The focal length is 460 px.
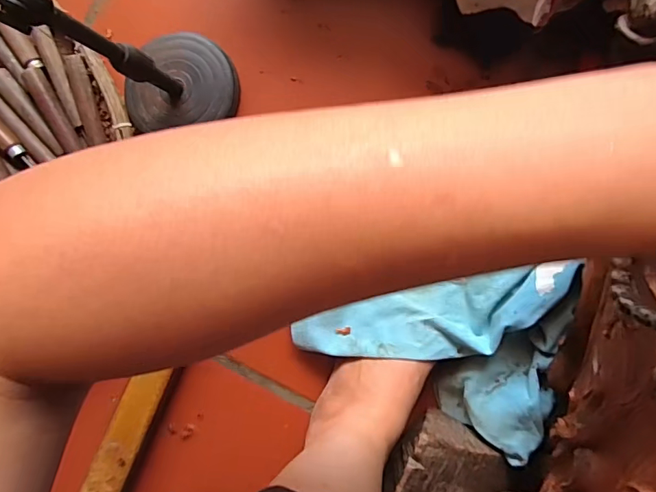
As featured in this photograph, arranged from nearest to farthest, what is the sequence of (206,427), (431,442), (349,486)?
(349,486), (431,442), (206,427)

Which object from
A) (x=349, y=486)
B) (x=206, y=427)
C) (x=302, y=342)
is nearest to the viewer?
(x=349, y=486)

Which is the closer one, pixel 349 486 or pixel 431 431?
pixel 349 486

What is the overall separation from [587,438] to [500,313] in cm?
9.9

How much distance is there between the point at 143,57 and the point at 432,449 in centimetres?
37.5

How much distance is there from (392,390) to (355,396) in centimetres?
3.1

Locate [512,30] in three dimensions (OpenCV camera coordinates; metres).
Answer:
(0.163, -0.193, 0.401)

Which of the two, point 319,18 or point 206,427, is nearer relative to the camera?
point 319,18

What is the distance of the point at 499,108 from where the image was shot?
0.391 feet

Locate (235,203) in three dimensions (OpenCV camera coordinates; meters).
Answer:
(-0.023, -0.011, 0.111)

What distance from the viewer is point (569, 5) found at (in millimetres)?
347

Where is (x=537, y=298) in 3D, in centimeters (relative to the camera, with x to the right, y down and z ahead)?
(15.7, 3.7, 36.6)

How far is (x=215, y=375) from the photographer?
47.1 centimetres

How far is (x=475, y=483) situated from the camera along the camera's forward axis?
0.405m

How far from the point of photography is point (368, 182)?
4.44 inches

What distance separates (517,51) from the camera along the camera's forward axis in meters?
0.409

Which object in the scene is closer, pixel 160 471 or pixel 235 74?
pixel 235 74

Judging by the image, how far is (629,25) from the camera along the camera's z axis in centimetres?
25.8

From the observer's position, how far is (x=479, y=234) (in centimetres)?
11.5

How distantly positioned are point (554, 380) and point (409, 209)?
1.075 feet

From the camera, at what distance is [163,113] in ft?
1.360

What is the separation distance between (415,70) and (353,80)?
0.190 feet

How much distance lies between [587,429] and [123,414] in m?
0.389
